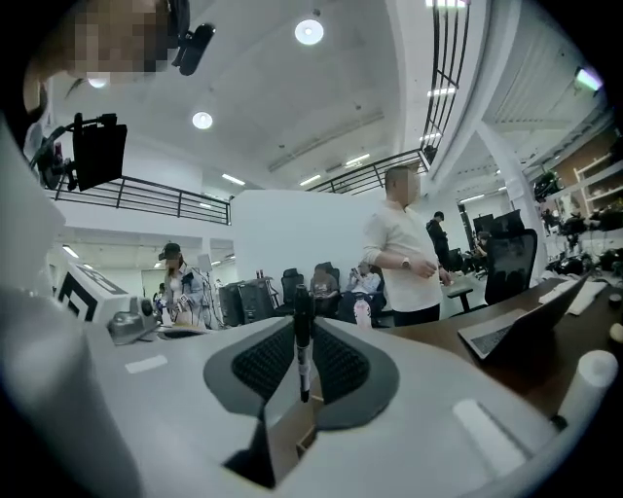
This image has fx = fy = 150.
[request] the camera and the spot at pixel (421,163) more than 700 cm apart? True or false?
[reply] False
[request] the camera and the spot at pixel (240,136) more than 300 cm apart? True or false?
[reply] True
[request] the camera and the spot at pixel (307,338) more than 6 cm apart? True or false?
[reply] True
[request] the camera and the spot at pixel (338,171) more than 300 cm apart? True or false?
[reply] True
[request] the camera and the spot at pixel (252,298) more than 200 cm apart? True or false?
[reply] True
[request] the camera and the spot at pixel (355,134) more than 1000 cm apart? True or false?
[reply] False
